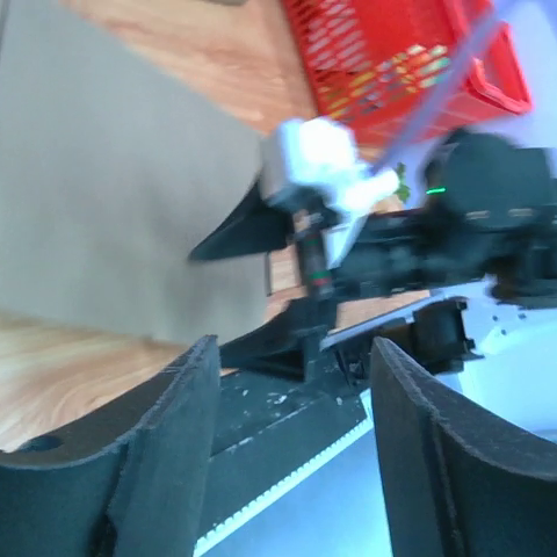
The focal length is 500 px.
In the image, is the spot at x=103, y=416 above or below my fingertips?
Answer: below
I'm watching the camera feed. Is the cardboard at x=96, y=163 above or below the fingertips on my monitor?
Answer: above
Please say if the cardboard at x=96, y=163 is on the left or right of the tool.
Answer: left
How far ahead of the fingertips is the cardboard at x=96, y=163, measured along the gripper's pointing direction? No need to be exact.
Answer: 0.22 m
